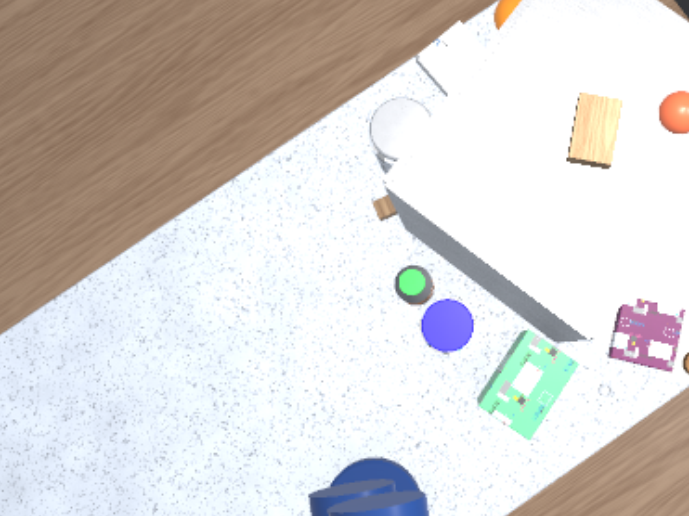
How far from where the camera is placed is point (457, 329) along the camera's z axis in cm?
101.5

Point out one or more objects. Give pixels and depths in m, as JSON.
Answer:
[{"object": "box", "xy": [450, 56], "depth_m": 1.158}, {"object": "jar", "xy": [448, 325], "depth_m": 1.017}]

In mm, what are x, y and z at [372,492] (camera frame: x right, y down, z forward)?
(30, 235, 928)

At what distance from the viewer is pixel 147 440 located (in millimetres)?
1188

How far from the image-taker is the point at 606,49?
839 mm

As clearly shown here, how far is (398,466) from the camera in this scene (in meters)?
1.115

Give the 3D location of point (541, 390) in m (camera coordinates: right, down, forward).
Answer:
(0.217, 0.145, 0.989)

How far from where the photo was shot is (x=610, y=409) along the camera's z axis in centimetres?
111.5

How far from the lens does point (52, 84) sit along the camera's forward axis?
1952 mm

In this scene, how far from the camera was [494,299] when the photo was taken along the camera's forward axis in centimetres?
114.7

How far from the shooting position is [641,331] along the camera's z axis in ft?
3.582

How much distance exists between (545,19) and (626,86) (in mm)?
101
